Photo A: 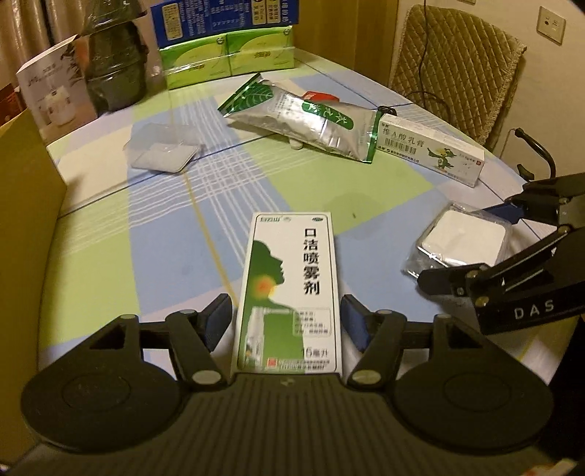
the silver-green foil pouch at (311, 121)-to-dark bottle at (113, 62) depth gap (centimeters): 5.8
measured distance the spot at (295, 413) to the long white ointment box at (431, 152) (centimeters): 28.5
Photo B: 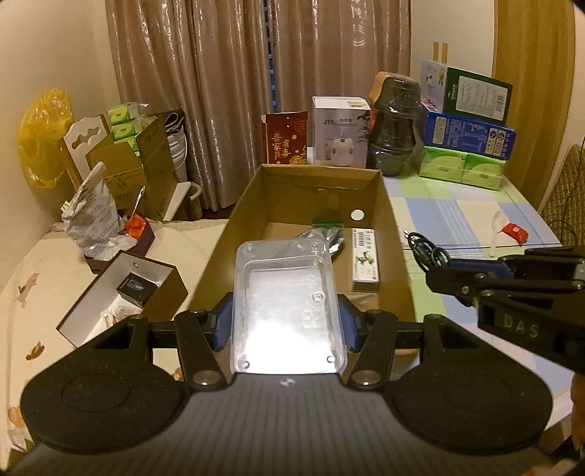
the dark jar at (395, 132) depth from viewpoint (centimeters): 59.4
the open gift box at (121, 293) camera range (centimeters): 70.3
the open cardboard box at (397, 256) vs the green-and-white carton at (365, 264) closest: open cardboard box
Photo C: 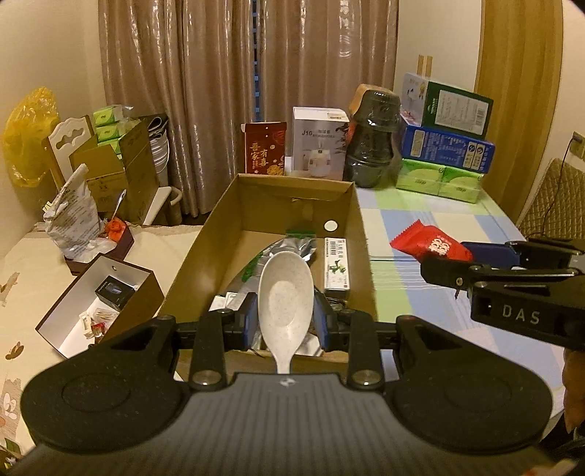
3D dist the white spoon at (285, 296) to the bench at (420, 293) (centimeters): 36.6
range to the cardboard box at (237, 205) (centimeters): 48.9
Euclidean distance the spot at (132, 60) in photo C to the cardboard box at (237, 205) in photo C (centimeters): 155.4
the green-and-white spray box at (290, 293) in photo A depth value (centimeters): 14.5
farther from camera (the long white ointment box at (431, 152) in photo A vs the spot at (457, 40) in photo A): spot at (457, 40) in photo A
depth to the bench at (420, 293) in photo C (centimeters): 42.8
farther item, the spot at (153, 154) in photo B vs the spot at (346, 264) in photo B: spot at (153, 154) in photo B
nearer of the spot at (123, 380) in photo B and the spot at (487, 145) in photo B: spot at (123, 380) in photo B
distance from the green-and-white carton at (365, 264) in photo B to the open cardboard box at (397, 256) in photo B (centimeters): 11.1
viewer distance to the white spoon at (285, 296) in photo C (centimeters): 15.3
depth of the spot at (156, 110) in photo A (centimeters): 39.2
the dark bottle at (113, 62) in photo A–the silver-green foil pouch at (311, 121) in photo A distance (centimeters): 38.3
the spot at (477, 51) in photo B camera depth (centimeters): 62.0
